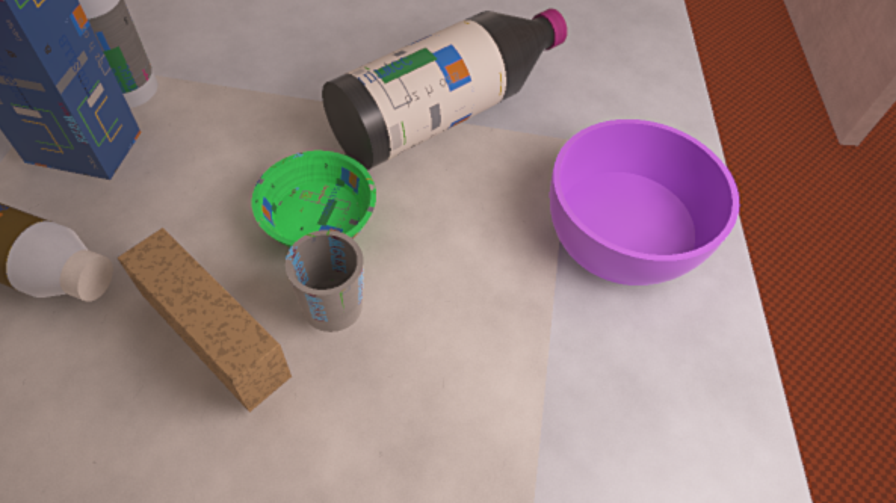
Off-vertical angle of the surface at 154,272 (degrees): 90
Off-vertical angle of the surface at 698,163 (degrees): 4
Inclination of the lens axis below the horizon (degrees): 55
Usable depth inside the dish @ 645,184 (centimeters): 4.2
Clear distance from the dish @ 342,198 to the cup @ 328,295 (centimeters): 1.0
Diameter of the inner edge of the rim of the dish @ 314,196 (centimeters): 7.8
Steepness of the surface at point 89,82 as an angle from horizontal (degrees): 90
